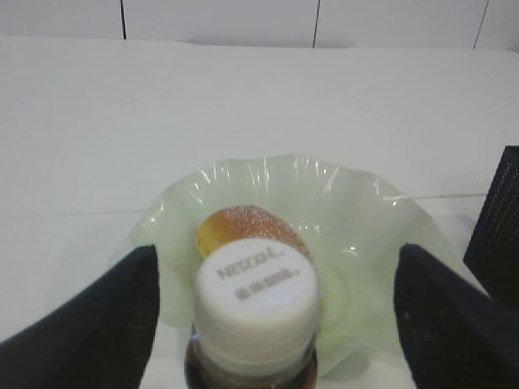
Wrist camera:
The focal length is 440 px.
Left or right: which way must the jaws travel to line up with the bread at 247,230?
Left.
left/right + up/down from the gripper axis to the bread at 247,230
Left 2 cm / down 7 cm.
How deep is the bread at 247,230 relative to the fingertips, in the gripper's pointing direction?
15 cm.
